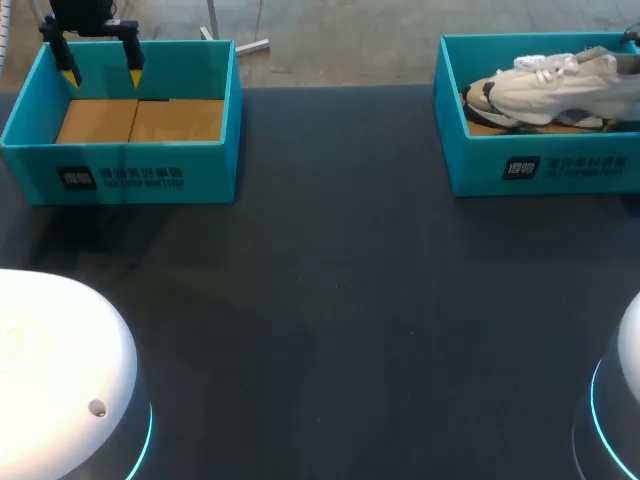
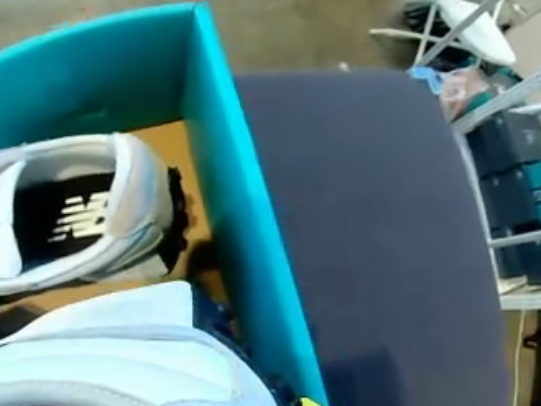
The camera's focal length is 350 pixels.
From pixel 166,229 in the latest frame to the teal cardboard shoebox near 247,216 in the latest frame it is 0.071 meters.
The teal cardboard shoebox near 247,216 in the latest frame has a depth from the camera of 0.164 meters.
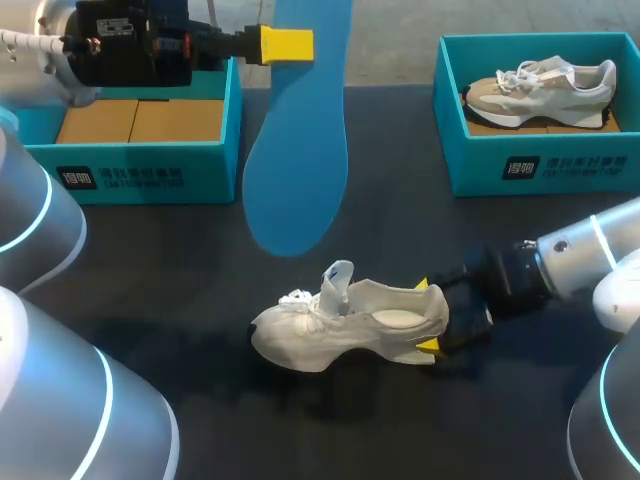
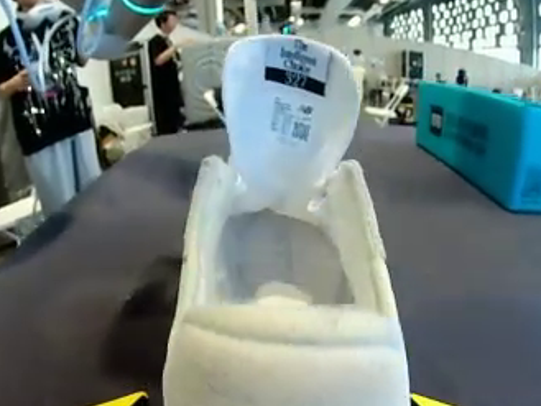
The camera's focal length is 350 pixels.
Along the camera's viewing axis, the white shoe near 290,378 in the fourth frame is 0.065 meters out.
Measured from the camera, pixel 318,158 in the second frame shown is 0.331 meters away.
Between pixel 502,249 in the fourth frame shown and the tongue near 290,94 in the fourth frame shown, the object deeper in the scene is pixel 502,249 in the fourth frame shown.
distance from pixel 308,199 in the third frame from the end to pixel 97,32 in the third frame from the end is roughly 0.225 meters
